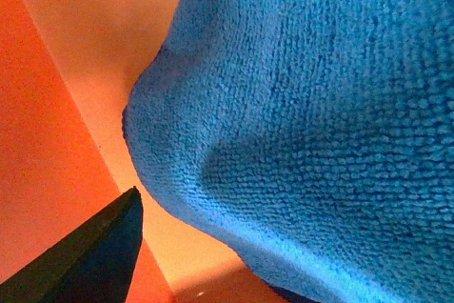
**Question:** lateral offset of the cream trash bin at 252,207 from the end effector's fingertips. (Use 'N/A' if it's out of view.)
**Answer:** N/A

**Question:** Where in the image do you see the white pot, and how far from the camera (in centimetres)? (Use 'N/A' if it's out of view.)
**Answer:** N/A

**Question:** Can the camera see the blue towel right now? True or false?
**Answer:** True.

